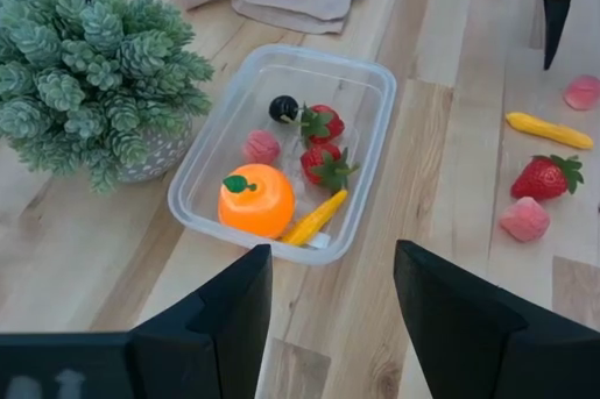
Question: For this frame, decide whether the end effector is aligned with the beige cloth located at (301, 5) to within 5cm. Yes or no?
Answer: No.

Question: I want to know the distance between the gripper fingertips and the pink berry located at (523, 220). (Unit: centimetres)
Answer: approx 21.0cm

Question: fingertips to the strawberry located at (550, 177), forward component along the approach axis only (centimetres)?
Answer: 16.2cm or so.

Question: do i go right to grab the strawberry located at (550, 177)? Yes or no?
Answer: Yes.

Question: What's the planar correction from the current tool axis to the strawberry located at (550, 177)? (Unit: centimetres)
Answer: Move the gripper 17.3cm right and 2.6cm down.

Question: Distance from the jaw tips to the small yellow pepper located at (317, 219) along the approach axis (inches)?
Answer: Estimated 6.2in.

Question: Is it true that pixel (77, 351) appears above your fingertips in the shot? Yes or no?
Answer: No.

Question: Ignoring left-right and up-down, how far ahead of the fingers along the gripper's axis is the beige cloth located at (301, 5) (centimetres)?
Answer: Looks like 34.6cm.

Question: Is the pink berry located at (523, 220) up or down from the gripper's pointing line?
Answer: Shift down.

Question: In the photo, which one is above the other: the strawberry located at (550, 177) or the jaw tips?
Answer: In the photo, the strawberry located at (550, 177) is above the jaw tips.

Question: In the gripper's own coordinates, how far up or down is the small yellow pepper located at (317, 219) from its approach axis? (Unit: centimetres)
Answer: Shift 5.6cm down.

